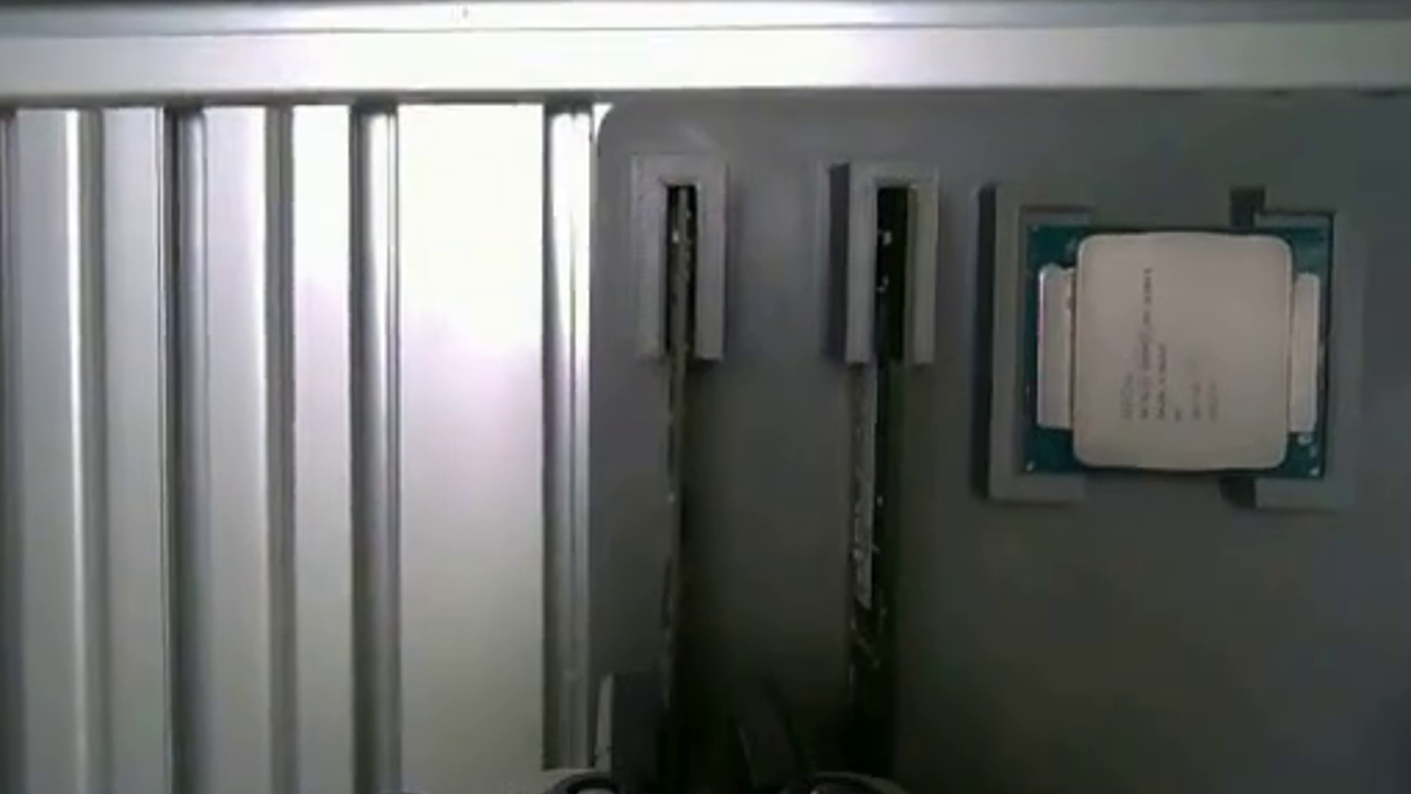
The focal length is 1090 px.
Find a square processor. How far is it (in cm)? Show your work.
Position in the image: (1174, 352)
Opposite edges: (1028, 344), (1321, 350)
Span in the image = sqrt((1321 - 1028)^2 + (350 - 344)^2) = 293 px
True span ≈ 5.1 cm
Depth = focal length * true span / span in the image = 1090 * 5.1 / 293 = 19.0 cm
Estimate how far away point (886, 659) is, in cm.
20.1
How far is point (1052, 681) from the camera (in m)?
0.21
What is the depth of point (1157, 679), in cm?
20.4
